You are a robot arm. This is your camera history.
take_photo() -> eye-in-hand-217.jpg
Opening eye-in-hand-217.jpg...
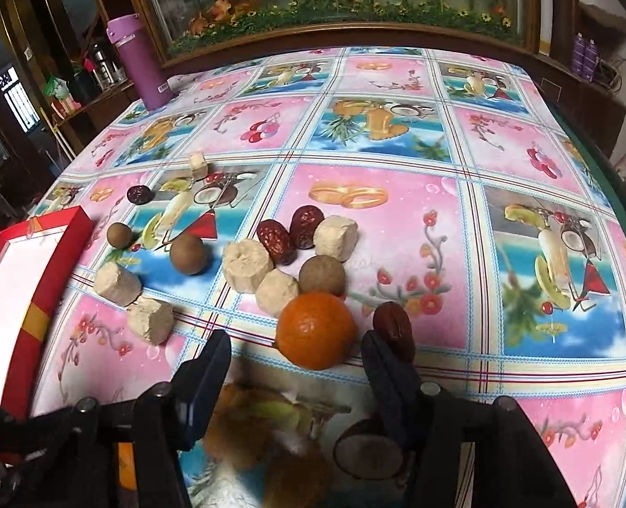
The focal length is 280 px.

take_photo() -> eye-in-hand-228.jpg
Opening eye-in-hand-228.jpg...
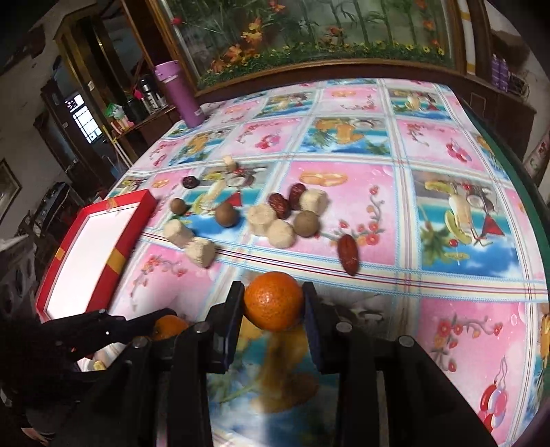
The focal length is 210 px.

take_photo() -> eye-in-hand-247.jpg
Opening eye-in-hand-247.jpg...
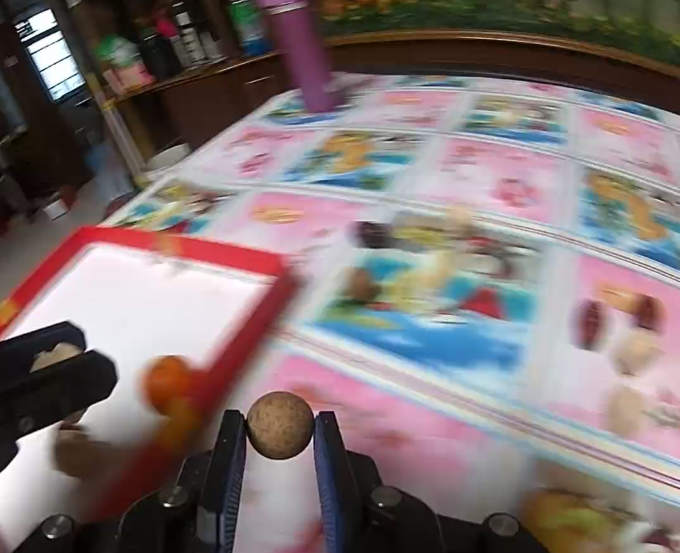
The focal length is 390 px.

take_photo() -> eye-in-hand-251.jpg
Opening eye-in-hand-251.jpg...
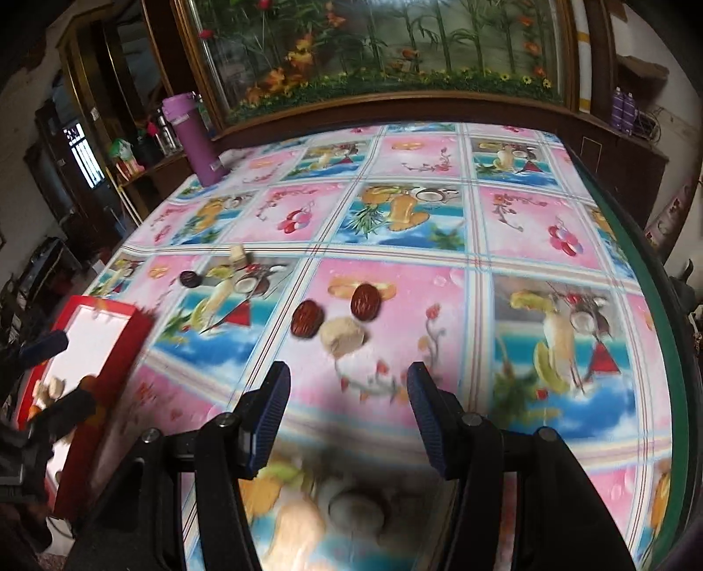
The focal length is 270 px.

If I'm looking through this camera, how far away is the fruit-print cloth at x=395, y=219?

Depth: 25.9cm.

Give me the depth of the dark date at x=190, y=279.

About 25.2cm from the camera.

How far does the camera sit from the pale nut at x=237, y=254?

Maybe 24.6cm.

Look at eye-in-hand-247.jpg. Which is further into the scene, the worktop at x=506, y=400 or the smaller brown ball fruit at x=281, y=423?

The worktop lies farther out.

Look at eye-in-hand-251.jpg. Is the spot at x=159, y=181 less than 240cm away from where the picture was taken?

yep

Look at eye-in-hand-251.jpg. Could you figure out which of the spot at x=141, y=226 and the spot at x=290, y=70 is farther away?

Probably the spot at x=290, y=70.

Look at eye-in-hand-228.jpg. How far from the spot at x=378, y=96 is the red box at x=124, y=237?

My estimate is 51.1cm.

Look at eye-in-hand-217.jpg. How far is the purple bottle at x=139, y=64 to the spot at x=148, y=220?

Roughly 39.3cm in a straight line.

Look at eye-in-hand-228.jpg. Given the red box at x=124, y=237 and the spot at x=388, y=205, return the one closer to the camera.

The spot at x=388, y=205, it seems.

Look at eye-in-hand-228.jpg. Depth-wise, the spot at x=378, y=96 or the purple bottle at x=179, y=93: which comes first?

Closer: the spot at x=378, y=96

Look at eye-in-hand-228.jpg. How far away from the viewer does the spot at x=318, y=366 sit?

6.9cm.

